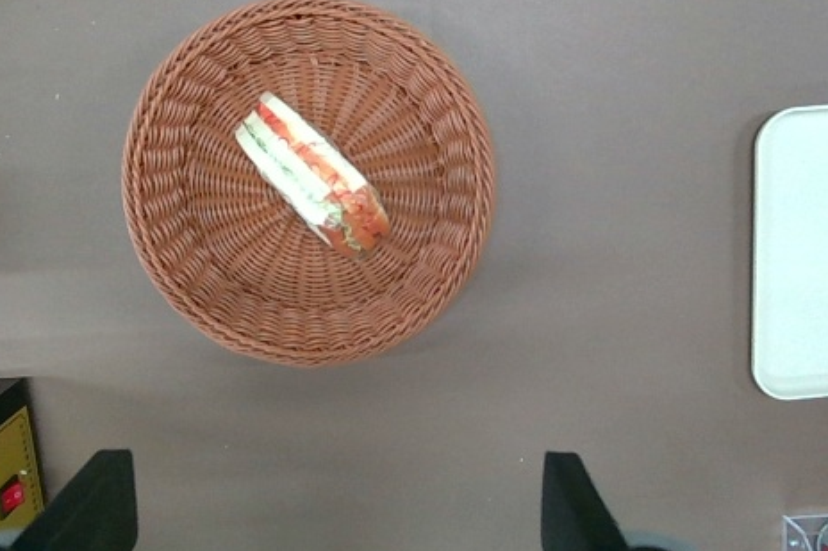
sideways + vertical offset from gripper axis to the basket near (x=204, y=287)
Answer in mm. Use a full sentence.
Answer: It's 147 millimeters to the left and 57 millimeters down in the gripper's frame.
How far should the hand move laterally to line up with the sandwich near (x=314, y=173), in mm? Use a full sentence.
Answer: The lateral move that lines the hand up with the sandwich near (x=314, y=173) is 44 millimeters to the left.
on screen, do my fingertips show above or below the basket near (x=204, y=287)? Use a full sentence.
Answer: The fingertips appear below the basket near (x=204, y=287) in the photo.
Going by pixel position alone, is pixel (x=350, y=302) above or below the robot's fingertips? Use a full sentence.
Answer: In the photo, pixel (x=350, y=302) is above the robot's fingertips.
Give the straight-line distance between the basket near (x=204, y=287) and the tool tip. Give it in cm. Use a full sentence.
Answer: From the fingertips, the distance to the basket near (x=204, y=287) comes to 44.7 centimeters.
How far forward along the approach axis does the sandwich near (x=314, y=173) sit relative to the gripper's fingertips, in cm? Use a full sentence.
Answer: To be level with the sandwich near (x=314, y=173), the gripper must still advance 34.6 centimeters.
